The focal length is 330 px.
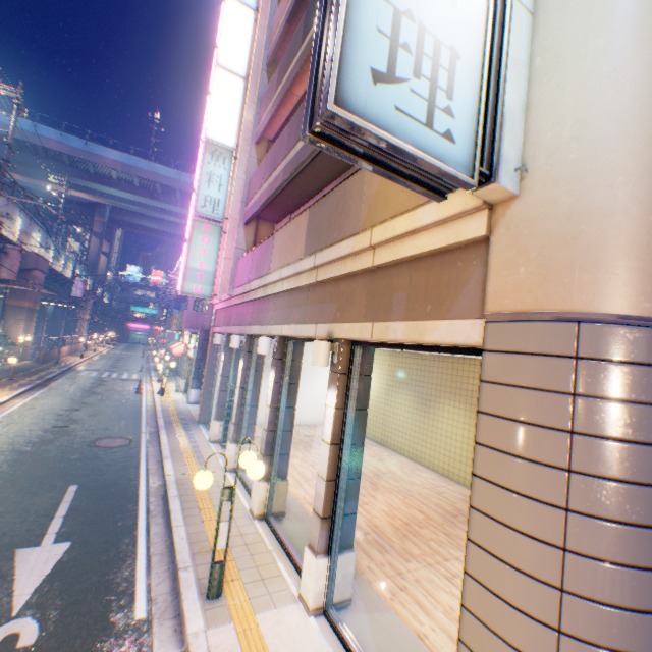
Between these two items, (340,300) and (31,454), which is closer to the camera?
(340,300)

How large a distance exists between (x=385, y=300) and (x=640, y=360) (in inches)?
103

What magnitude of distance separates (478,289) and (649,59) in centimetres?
210

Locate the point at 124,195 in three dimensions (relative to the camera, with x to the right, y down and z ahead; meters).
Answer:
(-29.47, -19.17, 47.75)

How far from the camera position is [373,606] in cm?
529

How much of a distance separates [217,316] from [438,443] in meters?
10.8

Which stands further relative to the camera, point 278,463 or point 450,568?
point 278,463

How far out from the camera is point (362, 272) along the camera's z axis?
5.05 metres

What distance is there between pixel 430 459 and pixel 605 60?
492 inches

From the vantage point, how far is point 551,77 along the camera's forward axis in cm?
283

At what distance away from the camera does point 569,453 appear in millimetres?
2402

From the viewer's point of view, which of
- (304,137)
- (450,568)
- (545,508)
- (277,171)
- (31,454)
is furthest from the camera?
(31,454)

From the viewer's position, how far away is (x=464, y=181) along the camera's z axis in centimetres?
250

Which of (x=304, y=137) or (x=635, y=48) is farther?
(x=635, y=48)

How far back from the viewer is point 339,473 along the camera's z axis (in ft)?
17.1

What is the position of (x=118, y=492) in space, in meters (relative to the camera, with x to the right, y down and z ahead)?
(-5.30, 4.26, 8.34)

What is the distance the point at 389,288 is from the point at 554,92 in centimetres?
246

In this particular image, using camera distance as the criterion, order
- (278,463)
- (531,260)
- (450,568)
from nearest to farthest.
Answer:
(531,260) → (450,568) → (278,463)

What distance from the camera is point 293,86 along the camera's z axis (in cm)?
931

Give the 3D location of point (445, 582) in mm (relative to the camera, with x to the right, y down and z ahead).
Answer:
(2246, 4808, 6117)

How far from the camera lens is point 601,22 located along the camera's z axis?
266cm

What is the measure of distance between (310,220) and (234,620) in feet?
22.1

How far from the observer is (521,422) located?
2.63 metres
